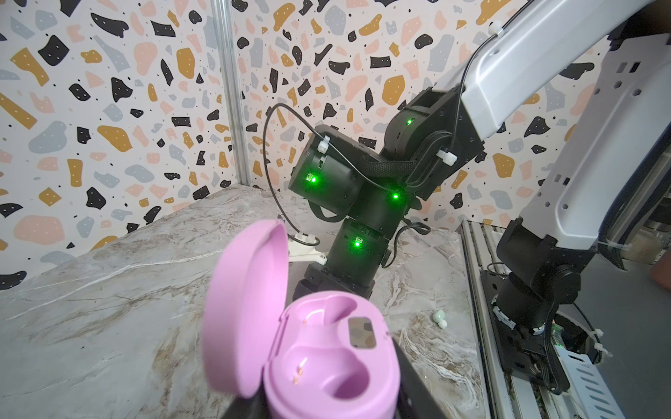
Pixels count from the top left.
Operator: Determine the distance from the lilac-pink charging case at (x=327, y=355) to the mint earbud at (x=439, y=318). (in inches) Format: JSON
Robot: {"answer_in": 13.7}
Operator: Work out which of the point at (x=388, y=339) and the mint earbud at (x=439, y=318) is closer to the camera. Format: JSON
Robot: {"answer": "point at (x=388, y=339)"}
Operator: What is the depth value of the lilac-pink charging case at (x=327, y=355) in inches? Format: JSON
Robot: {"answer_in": 2.8}
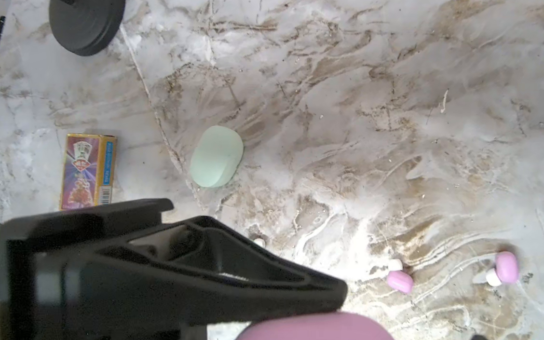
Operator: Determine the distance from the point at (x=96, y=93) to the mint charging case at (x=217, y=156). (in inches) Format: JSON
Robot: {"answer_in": 8.6}
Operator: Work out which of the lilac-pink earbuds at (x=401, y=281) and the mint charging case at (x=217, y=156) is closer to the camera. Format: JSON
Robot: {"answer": "lilac-pink earbuds"}
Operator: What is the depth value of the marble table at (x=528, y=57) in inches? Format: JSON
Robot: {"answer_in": 8.8}
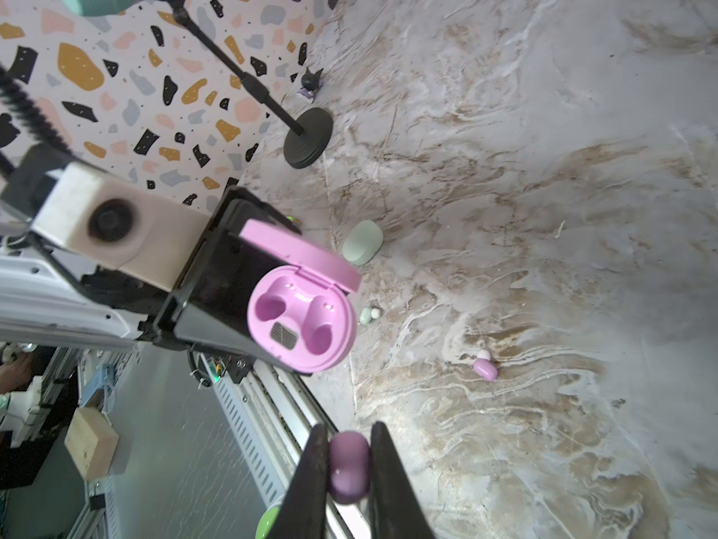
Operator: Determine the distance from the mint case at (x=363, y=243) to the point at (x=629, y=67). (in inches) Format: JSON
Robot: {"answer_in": 12.5}
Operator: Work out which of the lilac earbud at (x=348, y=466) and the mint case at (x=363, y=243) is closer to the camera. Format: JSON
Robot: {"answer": "lilac earbud"}
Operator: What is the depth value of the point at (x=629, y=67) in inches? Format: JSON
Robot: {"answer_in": 12.0}
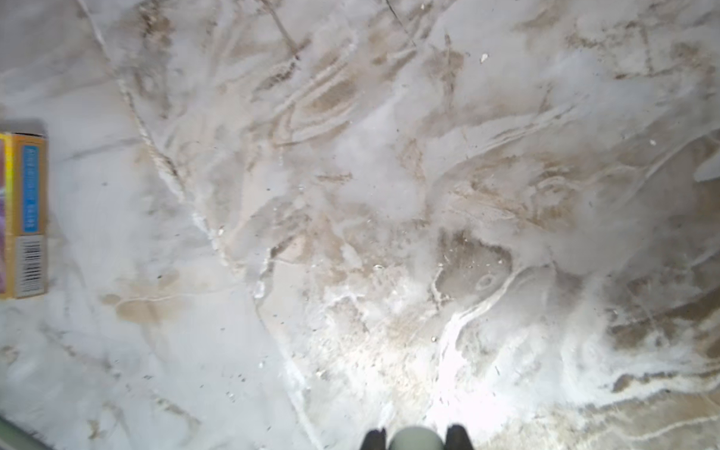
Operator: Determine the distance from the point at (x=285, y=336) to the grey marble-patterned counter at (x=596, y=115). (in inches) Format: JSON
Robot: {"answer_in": 6.8}
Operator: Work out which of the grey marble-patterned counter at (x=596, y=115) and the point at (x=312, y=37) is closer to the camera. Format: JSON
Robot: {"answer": "grey marble-patterned counter at (x=596, y=115)"}
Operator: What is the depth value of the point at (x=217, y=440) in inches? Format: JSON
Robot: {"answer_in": 8.9}
